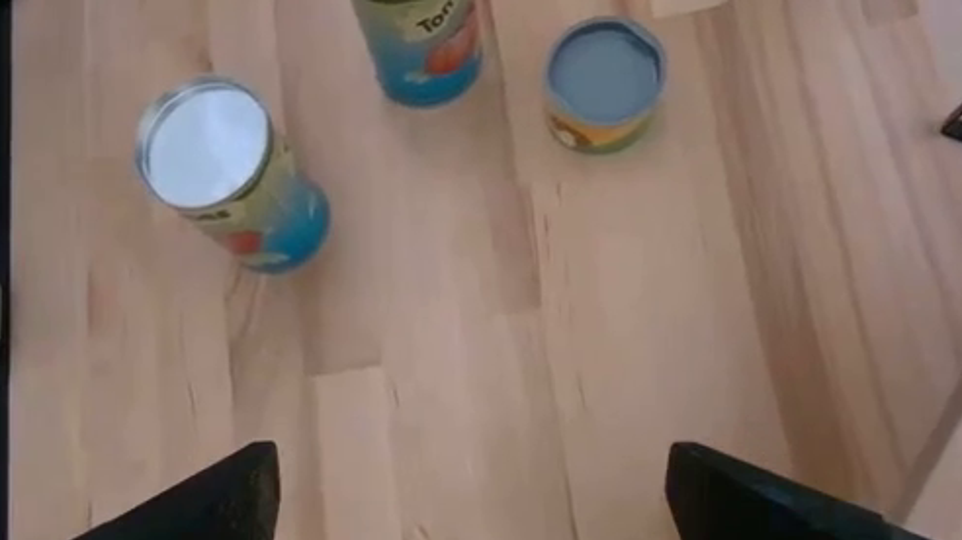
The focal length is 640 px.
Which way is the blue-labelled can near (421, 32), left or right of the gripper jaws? Left.
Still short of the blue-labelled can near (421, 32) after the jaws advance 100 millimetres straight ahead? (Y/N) Y.
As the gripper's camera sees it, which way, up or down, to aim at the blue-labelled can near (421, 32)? Up.
